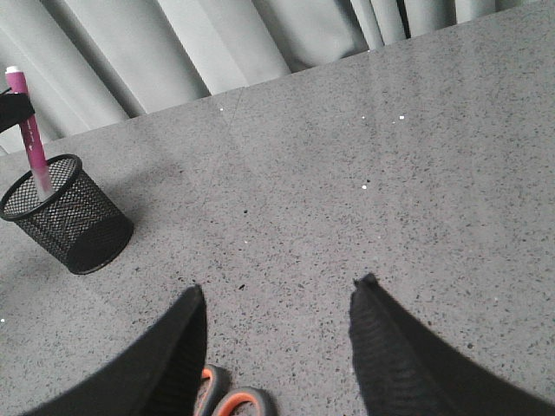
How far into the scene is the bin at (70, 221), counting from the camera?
41.0 cm
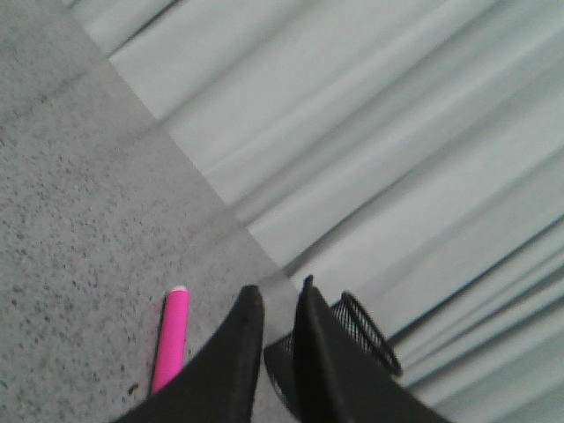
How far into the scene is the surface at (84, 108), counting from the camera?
40.9 cm
